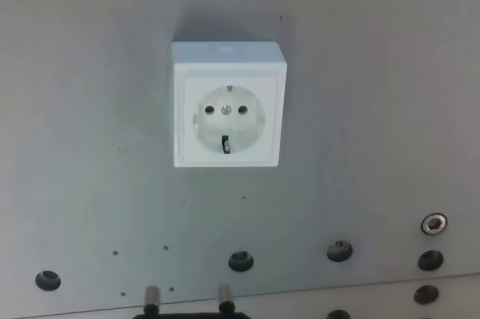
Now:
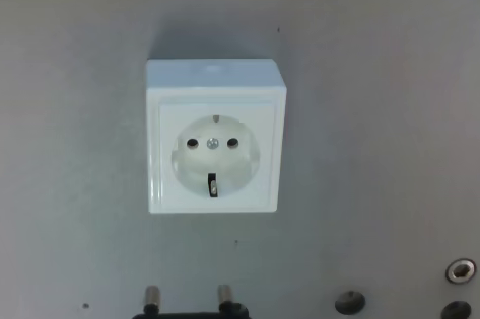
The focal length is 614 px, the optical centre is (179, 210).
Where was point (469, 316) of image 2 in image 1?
[442, 264]
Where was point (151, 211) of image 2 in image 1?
[176, 165]
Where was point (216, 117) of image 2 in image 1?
[230, 87]
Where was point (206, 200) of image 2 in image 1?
[221, 155]
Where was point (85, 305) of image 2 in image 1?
[115, 252]
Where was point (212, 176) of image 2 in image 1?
[225, 137]
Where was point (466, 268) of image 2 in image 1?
[438, 222]
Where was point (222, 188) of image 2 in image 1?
[234, 146]
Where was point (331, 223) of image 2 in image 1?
[324, 181]
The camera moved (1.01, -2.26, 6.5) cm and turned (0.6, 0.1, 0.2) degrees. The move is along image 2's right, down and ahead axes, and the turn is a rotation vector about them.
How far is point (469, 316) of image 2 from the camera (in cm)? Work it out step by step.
In image 1: (442, 264)
Lens distortion: small
Without the rotation = (442, 264) rotated by (-0.6, -0.1, -0.2) degrees = (441, 270)
Parallax in y = 270 - 316 = -46 px
Pixels from centre = 270 - 210 = 60 px
Depth = (focal length * move down - pixels from centre * move ahead) / parallax = (614 * (-2.26) - 60 * 6.5) / (-46) = (-1387.64 - 390) / (-46) = -1777.64 / (-46) = 38.6 cm
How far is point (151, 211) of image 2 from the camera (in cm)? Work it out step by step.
In image 1: (176, 165)
Lens distortion: small
Without the rotation = (176, 165) rotated by (-0.6, -0.1, -0.2) degrees = (175, 171)
Parallax in y = 171 - 211 = -40 px
Pixels from centre = 171 - 210 = -39 px
Depth = (focal length * move down - pixels from centre * move ahead) / parallax = (614 * (-2.26) - (-39) * 6.5) / (-40) = (-1387.64 - (-253.5)) / (-40) = -1134.14 / (-40) = 28.4 cm
